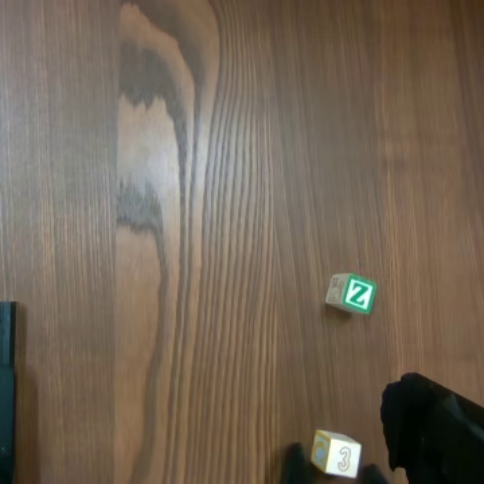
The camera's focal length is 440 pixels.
Prompt: Any idea how wide the green-faced cube at (351,293) is, in cm? Answer in JSON.
Response: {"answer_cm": 4.0}

Prompt: What's the distance from my viewpoint to the pale whitish block at (339,461), in cm? Answer in JSON.
Response: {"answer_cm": 35.3}

Prompt: What depth would a depth sensor at the camera report for the green-faced cube at (351,293), in cm? Answer in JSON.
Response: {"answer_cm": 39.8}

